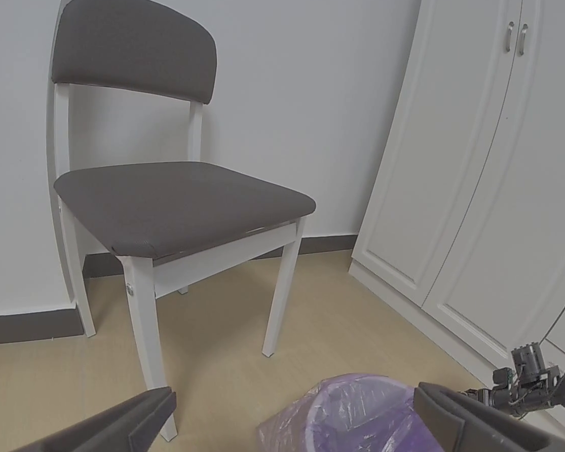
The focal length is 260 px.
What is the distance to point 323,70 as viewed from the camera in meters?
0.95

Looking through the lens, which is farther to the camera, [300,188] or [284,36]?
[300,188]

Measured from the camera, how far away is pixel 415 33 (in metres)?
0.83

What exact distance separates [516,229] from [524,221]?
0.107ft

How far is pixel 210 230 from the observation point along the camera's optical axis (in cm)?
29.6

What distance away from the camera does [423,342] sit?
806 mm

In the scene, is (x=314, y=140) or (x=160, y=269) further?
(x=314, y=140)

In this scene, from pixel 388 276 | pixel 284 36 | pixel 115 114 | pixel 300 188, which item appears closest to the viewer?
pixel 115 114

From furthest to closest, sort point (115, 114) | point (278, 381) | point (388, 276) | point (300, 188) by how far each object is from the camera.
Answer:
1. point (300, 188)
2. point (388, 276)
3. point (115, 114)
4. point (278, 381)

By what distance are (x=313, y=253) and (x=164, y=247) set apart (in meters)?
1.11

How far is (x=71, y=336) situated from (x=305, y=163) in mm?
1007

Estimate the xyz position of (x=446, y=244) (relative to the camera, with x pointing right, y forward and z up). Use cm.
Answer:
(54.8, 79.2, -5.0)

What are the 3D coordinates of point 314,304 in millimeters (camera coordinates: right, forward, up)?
(117, 922, -283)

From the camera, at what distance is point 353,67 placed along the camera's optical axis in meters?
1.00

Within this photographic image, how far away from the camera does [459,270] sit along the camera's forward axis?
749mm

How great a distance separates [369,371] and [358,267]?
54.6 centimetres

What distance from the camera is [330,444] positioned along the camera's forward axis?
0.926ft

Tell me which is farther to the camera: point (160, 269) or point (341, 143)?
point (341, 143)

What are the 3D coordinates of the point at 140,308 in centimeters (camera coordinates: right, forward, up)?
(-16.3, 26.8, -9.0)

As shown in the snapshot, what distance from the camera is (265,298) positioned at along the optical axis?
89.8 cm

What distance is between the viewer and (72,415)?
0.36m

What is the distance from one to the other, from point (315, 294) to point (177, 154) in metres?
0.70

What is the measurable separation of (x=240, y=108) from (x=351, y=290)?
821 mm
